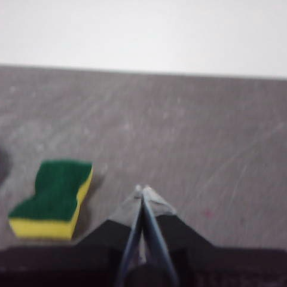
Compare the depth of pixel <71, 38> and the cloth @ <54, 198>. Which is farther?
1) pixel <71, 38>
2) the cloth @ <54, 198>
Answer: 1
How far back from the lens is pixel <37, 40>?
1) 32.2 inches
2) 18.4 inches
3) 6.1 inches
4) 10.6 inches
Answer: 1
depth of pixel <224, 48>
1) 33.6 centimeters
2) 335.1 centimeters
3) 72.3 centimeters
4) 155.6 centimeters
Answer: 3
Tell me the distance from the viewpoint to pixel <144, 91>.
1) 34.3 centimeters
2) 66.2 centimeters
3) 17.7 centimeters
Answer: 2
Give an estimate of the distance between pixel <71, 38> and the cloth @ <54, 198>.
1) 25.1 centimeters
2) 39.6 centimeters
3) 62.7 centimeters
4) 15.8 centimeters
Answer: 3
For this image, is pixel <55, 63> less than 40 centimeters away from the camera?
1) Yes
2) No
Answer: 2
